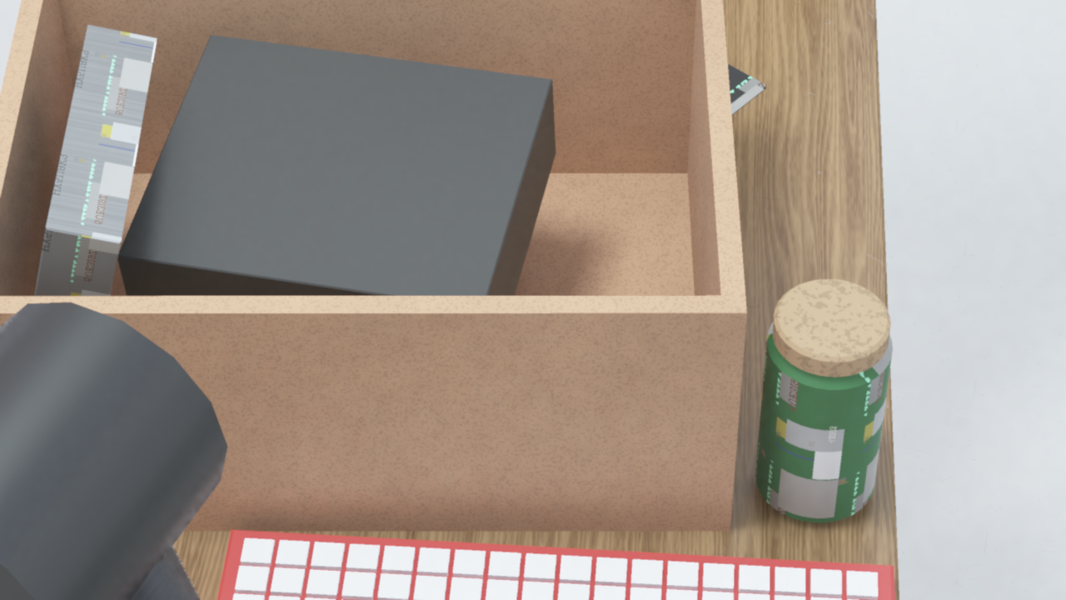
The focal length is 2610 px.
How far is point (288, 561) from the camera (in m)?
1.396
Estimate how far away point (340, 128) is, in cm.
145.7
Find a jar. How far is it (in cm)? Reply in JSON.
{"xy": [823, 400], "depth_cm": 135.9}
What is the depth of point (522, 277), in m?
1.568
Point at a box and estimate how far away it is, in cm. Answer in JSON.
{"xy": [342, 178], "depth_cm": 143.2}
